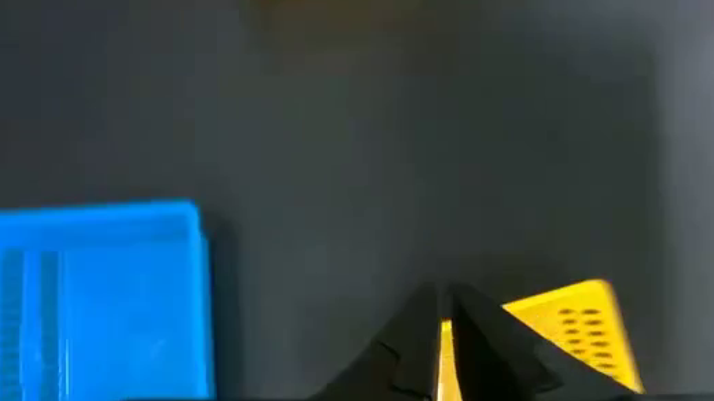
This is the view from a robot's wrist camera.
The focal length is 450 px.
### Could you estimate how far the blue basket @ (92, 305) is from the fingertips of the gripper? Tell me briefly.
About 11in straight-line.

